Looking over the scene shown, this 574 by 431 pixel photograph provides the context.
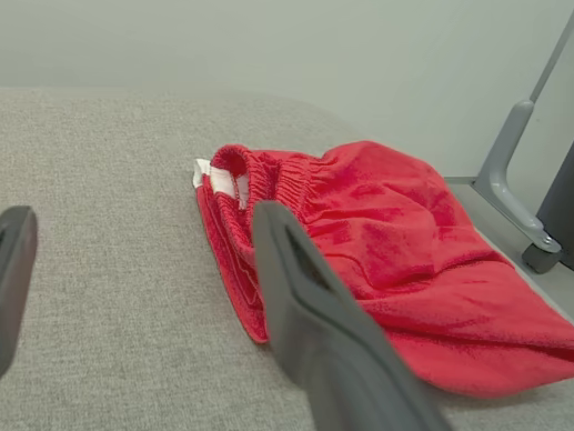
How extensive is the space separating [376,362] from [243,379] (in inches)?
6.96

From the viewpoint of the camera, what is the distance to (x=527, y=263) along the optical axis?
1128 mm

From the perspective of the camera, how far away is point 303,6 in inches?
32.44

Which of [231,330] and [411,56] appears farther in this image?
[411,56]

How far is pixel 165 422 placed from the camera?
0.216 metres

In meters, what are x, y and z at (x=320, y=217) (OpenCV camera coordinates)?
(0.016, 0.001, 0.314)

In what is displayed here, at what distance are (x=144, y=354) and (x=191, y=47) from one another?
638 mm

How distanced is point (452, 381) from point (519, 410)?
44 mm

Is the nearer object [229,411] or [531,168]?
[229,411]

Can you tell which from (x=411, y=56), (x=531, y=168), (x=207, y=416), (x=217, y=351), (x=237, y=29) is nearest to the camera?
(x=207, y=416)

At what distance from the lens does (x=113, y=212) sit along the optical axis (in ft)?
1.004

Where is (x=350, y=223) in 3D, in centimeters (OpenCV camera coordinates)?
(2.8, 0.4, 28.0)

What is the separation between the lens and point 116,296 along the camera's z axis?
10.08 inches

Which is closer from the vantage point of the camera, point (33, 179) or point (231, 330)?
point (231, 330)

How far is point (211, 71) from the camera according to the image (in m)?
0.828

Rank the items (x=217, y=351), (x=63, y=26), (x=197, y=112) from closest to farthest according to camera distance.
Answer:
(x=217, y=351)
(x=197, y=112)
(x=63, y=26)

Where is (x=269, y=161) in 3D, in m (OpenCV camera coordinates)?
(-0.011, -0.032, 0.333)

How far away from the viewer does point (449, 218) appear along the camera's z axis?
35.9cm

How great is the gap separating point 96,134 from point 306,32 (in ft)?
1.802

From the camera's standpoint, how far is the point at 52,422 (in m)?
0.198

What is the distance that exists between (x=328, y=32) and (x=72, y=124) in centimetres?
57.3

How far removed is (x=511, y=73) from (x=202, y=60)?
55.4cm

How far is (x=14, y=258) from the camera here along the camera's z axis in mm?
87
